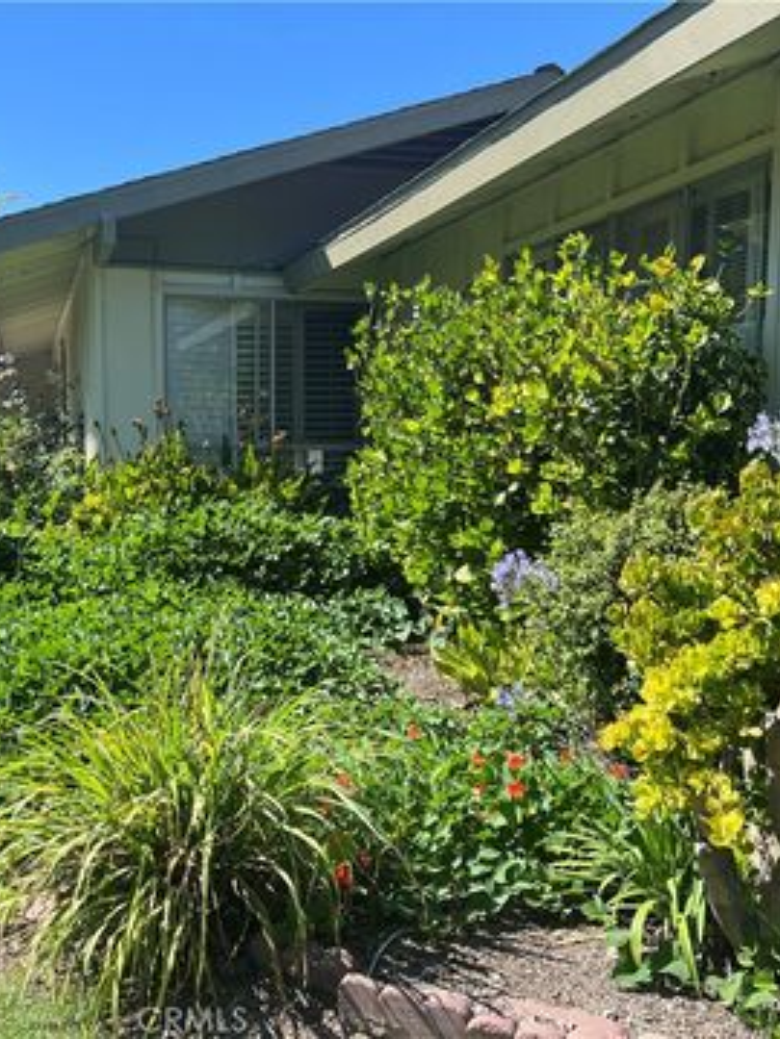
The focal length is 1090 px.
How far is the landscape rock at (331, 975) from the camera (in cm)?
313.5
